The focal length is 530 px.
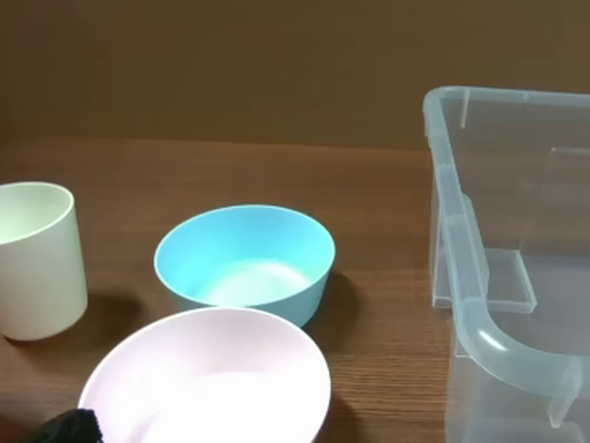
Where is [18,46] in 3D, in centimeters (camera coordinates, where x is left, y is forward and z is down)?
(29.9, 62.1, -19.0)

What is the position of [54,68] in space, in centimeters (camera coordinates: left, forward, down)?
(26.6, 63.0, -16.9)

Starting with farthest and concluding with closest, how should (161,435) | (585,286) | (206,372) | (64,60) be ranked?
(64,60)
(585,286)
(206,372)
(161,435)

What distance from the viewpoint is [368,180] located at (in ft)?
1.79

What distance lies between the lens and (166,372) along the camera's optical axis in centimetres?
30.7

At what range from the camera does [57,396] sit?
0.32 meters

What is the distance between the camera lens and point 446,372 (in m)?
0.32

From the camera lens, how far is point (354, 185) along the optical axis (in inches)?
21.11

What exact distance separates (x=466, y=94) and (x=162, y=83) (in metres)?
0.38

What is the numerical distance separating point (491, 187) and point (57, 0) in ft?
1.60

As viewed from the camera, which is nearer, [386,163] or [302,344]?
[302,344]

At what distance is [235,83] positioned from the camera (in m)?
0.61

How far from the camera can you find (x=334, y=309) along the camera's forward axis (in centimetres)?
37.5

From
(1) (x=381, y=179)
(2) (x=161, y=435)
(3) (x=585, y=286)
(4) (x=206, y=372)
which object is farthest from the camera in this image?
(1) (x=381, y=179)

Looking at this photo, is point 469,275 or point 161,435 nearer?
point 469,275

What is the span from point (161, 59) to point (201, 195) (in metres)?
0.18

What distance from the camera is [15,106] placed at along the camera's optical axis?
2.165ft

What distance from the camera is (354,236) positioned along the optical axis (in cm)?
45.7

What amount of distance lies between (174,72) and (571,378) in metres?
0.56

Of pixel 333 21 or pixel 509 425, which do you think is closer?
pixel 509 425

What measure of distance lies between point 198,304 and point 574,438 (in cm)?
23.1

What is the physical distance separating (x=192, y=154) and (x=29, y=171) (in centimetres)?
16.5

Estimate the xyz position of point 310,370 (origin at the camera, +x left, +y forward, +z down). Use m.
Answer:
(-0.009, 0.284, 0.081)
